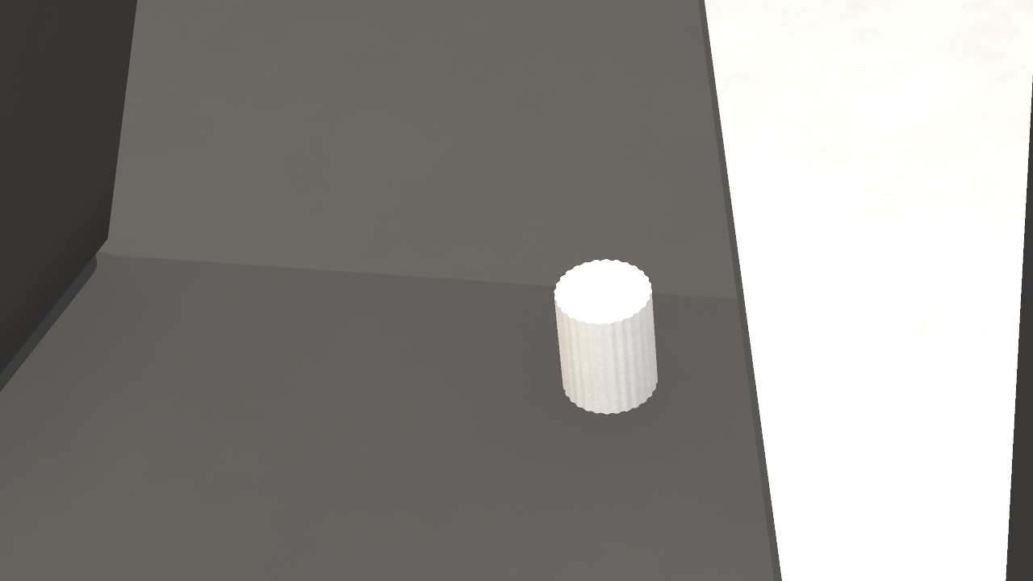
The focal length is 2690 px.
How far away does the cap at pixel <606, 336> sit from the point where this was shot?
Along the camera's viewing axis, the cap at pixel <606, 336> is 65.9 centimeters out.
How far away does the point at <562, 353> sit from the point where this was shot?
Along the camera's viewing axis, the point at <562, 353> is 67.3 centimeters out.
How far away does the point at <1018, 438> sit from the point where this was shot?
Along the camera's viewing axis, the point at <1018, 438> is 134.9 centimeters out.
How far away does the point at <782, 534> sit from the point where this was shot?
Along the camera's viewing axis, the point at <782, 534> is 183.8 centimeters out.
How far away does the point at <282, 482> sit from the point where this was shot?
Along the camera's viewing axis, the point at <282, 482> is 66.7 centimeters out.
